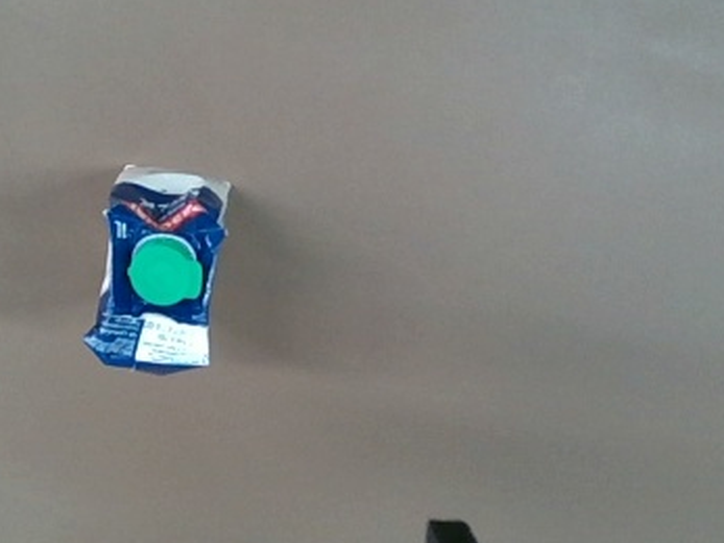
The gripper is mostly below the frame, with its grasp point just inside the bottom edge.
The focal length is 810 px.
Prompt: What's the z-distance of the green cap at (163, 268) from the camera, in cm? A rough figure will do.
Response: Approx. 38 cm

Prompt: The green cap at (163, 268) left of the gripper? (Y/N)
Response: Y

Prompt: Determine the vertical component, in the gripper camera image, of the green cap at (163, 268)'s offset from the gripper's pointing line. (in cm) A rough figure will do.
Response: Up: 2 cm

